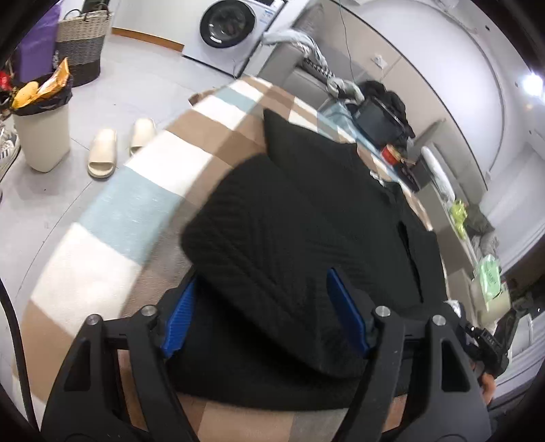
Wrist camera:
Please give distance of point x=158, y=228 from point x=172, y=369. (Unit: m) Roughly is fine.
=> Approximately 0.10 metres.
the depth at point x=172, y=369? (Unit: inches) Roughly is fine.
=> Depth: 4 inches.
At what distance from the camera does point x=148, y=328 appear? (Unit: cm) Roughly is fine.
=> Around 6 centimetres.
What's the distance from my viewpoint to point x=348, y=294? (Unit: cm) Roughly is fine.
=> About 9 centimetres from the camera.
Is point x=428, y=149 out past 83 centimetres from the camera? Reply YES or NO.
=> YES
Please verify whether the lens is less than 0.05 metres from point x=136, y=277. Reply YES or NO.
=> NO
